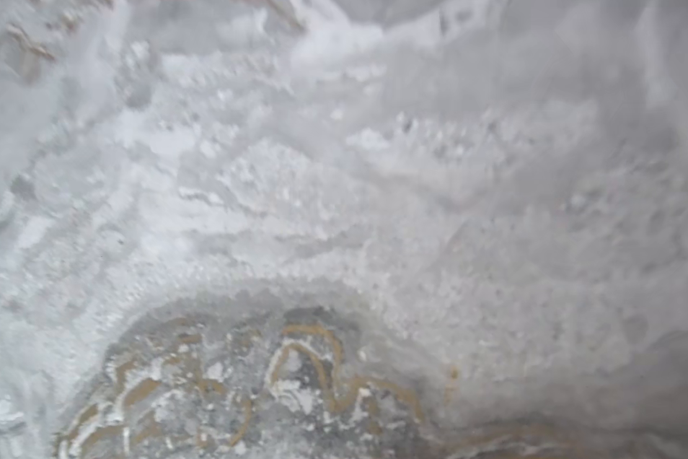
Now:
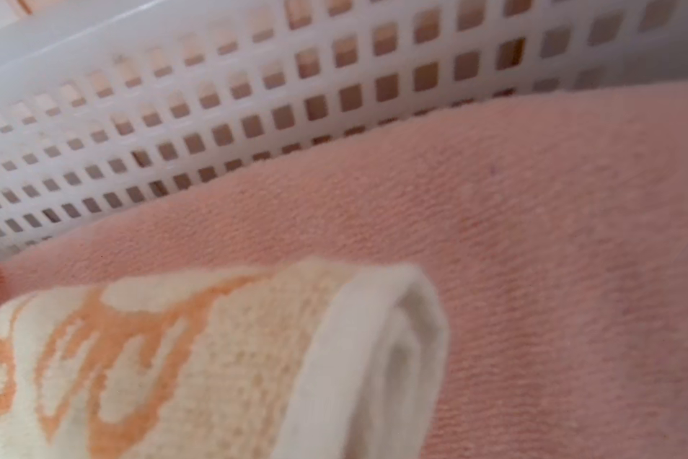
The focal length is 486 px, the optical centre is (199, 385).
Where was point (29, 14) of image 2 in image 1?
out of view
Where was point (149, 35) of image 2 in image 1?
out of view
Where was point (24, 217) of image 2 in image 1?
out of view
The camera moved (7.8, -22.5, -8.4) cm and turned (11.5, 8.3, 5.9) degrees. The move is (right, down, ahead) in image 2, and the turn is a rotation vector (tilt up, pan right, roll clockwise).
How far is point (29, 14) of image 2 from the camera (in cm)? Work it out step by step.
In image 1: out of view, so can't triangulate
Depth ≈ 14.8 cm
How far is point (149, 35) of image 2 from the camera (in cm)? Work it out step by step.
In image 1: out of view, so can't triangulate
Depth ≈ 14.1 cm
